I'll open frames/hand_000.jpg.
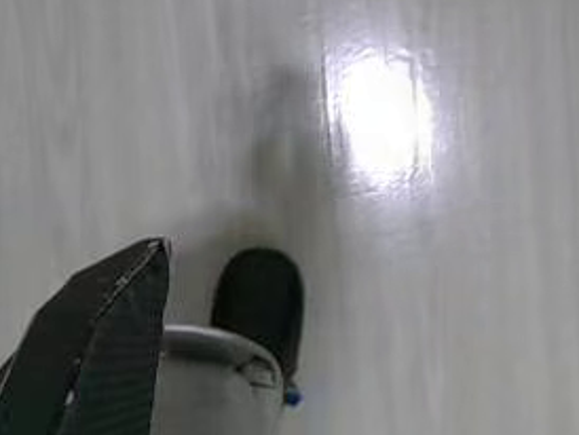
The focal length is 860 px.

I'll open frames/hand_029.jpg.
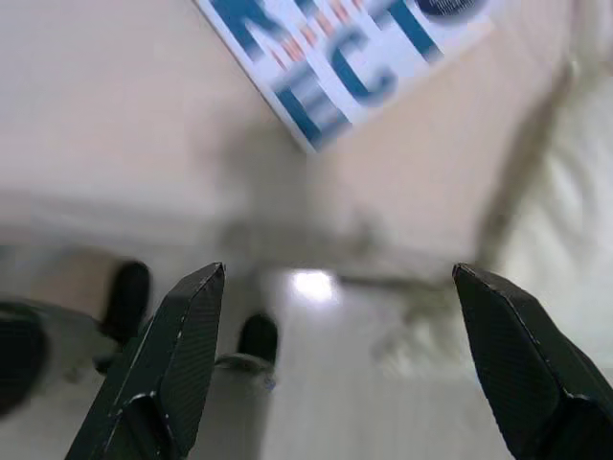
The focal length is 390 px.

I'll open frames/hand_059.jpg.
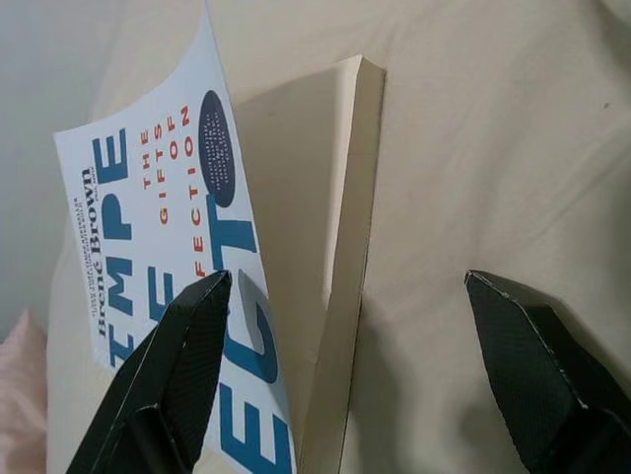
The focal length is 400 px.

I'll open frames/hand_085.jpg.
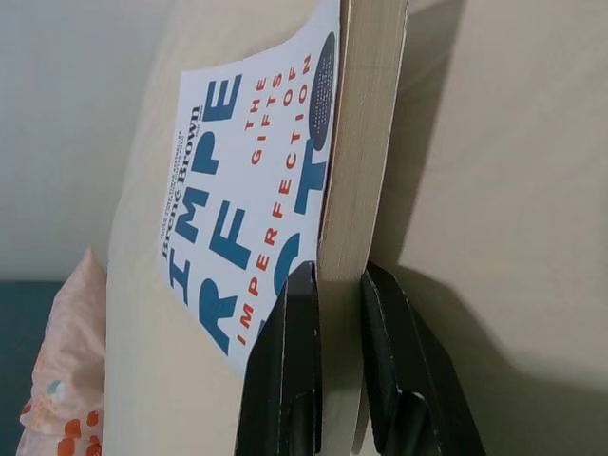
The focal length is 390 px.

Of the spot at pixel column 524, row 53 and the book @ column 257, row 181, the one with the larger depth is the book @ column 257, row 181.
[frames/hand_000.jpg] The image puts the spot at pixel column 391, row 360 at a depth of sixty-eight centimetres.
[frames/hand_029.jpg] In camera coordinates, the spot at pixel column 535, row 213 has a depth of twenty-four centimetres.
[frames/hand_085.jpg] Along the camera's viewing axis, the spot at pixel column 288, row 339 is seven centimetres out.
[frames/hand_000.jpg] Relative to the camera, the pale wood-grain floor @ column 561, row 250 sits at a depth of sixty-six centimetres.
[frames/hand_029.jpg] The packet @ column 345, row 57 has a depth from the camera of twenty-three centimetres.
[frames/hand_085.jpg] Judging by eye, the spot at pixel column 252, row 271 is fourteen centimetres from the camera.
